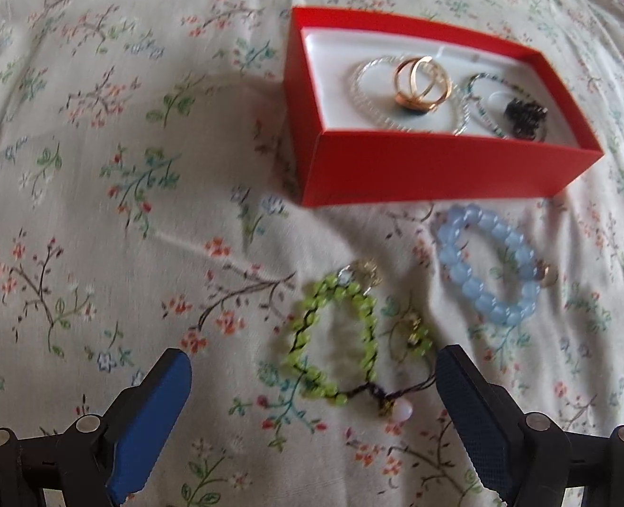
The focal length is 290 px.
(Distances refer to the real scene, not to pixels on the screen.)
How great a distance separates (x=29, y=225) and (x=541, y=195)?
1.053 ft

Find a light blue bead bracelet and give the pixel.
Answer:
(485, 282)

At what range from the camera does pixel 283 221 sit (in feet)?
0.54

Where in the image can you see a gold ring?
(418, 83)

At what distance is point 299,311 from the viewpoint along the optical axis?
0.15m

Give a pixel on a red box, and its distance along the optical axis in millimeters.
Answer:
(434,164), 148 millimeters

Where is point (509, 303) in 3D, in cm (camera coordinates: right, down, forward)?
(11.3, 2.9, 17.4)

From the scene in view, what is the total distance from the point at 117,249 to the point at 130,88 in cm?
10.6

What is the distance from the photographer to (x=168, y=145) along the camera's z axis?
0.17 metres

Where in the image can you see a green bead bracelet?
[310, 335]

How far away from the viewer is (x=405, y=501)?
0.13m

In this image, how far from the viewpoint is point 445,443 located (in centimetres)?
14.1

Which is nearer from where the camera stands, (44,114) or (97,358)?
(97,358)

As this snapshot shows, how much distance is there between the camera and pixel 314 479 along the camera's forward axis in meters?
0.13

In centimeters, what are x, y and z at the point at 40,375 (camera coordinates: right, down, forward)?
(-13.6, 6.2, 12.6)

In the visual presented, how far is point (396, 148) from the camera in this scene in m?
0.13

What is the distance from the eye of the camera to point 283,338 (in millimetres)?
150

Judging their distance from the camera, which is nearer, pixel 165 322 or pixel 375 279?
pixel 165 322

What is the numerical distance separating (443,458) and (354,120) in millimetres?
167

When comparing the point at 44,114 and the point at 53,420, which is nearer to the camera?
the point at 53,420
